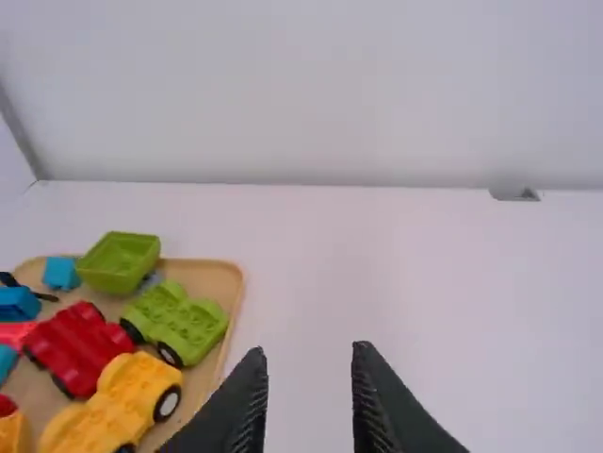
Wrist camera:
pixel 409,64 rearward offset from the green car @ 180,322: 5.8 inches
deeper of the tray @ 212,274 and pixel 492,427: the tray @ 212,274
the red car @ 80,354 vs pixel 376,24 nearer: the red car @ 80,354
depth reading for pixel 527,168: 21.9 inches
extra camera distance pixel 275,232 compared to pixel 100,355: 6.7 inches
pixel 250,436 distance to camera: 2.8 inches
